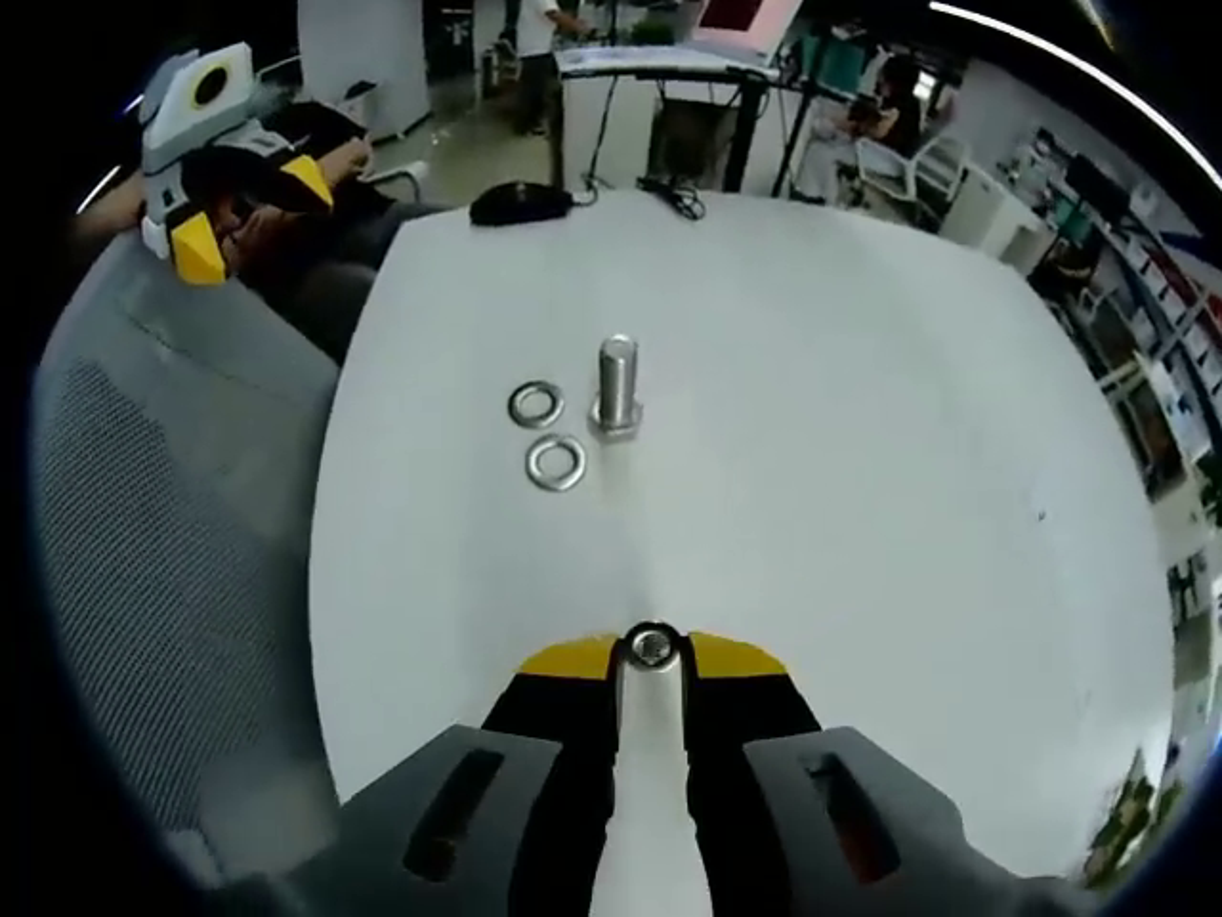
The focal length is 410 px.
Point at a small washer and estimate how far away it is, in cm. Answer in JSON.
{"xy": [554, 482], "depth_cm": 22.7}
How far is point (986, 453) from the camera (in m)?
0.273
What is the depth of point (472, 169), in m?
2.144
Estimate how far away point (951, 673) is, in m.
0.182
